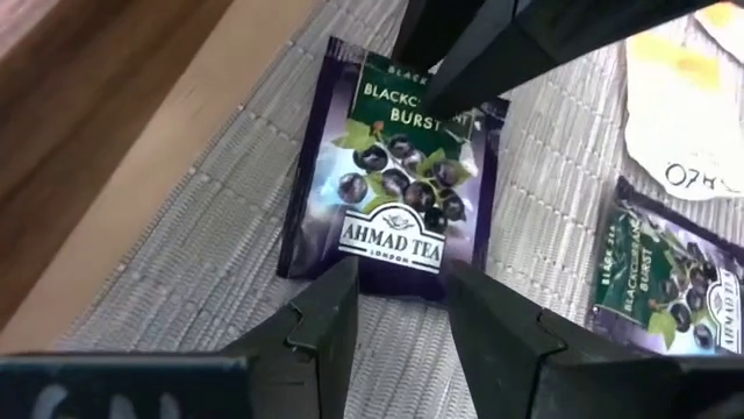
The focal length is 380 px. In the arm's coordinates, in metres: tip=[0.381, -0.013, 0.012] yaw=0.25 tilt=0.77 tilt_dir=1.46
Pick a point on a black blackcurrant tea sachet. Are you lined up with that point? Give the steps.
Black blackcurrant tea sachet: at (392, 175)
Spot straight below the gripper: (409, 278)
Error right in the picture ≈ -0.009 m
Error up in the picture ≈ 0.027 m
Picture right, in the arm's axes = (cos(yaw), sin(yaw)) = (cos(0.25), sin(0.25)) = (0.969, 0.247)
Picture up, in the arm's axes = (-sin(yaw), cos(yaw)) = (-0.247, 0.969)
Move = error right · picture right + error up · picture up = -0.009 · (0.969, 0.247) + 0.027 · (-0.247, 0.969) = (-0.015, 0.024) m
Goal = tip + move = (0.381, -0.013) + (-0.015, 0.024) = (0.366, 0.011) m
Length of the move = √((-0.015)² + 0.024²) = 0.028 m
Lined up (within 0.02 m)? 0.028 ≥ 0.02, so no
